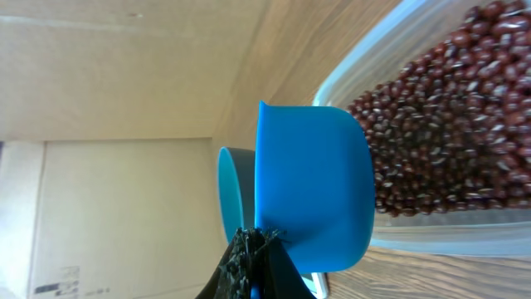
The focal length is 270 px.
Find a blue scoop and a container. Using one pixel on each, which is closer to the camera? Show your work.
Blue scoop: pixel (314, 181), depth ≈ 10.4 cm
Container: pixel (489, 232), depth ≈ 16.4 cm
Depths: 10.4 < 16.4
Closer: blue scoop
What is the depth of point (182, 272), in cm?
112.9
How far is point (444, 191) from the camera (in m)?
0.153
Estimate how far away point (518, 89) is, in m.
0.114
